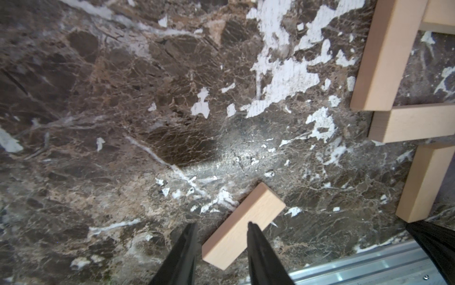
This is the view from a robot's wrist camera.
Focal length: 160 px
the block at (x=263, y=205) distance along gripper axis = 43 millimetres.
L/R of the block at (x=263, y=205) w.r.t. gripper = Right.
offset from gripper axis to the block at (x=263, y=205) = Right by 36 millimetres and down by 25 millimetres.
